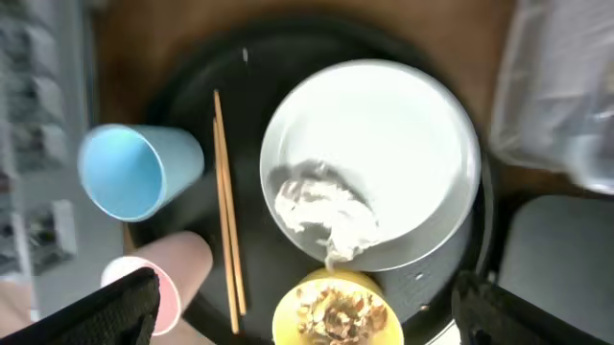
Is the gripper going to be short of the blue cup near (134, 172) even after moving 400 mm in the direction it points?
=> No.
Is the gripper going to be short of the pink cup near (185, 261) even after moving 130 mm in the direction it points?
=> Yes.
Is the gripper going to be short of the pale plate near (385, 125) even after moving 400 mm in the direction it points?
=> No.
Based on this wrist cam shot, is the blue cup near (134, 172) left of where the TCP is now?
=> Yes.
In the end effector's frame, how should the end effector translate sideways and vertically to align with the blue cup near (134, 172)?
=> Go 16.5 cm left and 5.5 cm down.
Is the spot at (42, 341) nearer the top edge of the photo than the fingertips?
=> No.
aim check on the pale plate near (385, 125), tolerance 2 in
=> No.
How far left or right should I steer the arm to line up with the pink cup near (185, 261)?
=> That's 11.8 cm left.
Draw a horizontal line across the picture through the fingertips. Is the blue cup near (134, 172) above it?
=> Yes.
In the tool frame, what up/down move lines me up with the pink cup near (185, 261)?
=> Go 13.6 cm down.
